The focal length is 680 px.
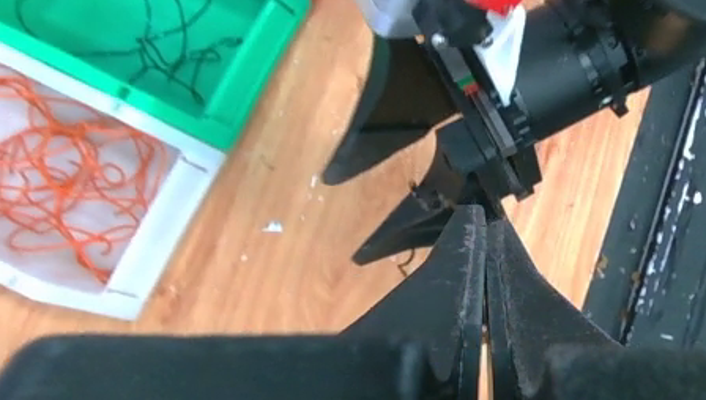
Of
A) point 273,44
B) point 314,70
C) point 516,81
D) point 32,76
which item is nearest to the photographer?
point 516,81

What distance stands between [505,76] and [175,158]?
0.304 m

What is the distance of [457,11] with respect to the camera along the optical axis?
219 millimetres

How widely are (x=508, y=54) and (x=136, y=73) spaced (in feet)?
1.110

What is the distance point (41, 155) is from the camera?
51.3 cm

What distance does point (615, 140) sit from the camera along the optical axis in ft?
1.584

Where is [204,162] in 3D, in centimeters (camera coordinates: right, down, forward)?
(-9.3, -2.5, 46.7)

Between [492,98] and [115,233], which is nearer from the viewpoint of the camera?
[492,98]

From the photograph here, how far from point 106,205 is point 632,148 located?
14.81 inches

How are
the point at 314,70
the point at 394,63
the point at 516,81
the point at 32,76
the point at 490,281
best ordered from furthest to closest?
the point at 314,70 → the point at 32,76 → the point at 394,63 → the point at 516,81 → the point at 490,281

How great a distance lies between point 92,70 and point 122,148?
3.32 inches

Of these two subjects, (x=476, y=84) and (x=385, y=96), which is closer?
(x=476, y=84)

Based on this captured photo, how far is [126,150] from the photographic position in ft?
1.668

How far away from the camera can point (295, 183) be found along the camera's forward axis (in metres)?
0.502

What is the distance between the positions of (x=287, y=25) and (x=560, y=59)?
24.9cm

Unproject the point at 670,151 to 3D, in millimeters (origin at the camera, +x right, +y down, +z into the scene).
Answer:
(240, -35, 482)

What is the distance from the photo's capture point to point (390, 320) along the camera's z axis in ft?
0.289

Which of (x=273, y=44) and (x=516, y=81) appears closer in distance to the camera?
(x=516, y=81)

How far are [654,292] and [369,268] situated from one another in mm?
208

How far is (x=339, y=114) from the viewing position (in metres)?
0.502

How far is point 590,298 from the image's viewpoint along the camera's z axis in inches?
18.89

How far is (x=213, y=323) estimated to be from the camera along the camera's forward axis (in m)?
0.499

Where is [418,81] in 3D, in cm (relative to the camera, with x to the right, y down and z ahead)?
(3.1, -5.6, 31.9)
